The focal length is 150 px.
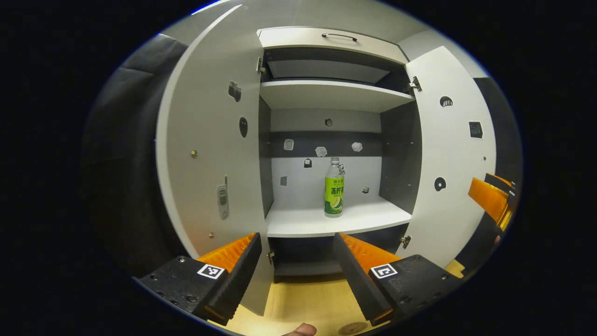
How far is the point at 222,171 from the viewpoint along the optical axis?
6.44 inches

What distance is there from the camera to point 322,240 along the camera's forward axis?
56.7 cm

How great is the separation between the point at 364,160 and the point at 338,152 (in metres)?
0.125

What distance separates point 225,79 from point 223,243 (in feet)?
0.778

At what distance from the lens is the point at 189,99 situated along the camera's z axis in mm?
91

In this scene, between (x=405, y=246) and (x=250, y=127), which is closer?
(x=250, y=127)

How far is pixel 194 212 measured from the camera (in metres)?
0.105

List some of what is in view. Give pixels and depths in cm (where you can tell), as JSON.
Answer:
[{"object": "round coaster", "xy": [353, 328]}, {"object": "green label", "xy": [334, 188], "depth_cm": 42.8}, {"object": "handle", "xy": [339, 36]}]

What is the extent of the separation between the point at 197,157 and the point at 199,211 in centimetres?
5.7

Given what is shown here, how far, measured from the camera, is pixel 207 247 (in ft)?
0.364

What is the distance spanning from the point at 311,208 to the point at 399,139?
44.0 centimetres

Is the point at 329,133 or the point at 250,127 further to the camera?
the point at 329,133

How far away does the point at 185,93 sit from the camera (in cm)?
8.3

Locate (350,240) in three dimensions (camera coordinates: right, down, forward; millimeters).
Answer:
(51, 77, 123)

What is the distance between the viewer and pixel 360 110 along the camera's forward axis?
55.8 cm

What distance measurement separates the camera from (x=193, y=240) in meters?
0.095

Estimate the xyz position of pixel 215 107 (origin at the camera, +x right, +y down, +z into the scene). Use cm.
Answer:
(-9.4, -8.2, 13.7)

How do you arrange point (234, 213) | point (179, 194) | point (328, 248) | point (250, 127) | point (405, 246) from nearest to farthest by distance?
point (179, 194), point (234, 213), point (250, 127), point (405, 246), point (328, 248)
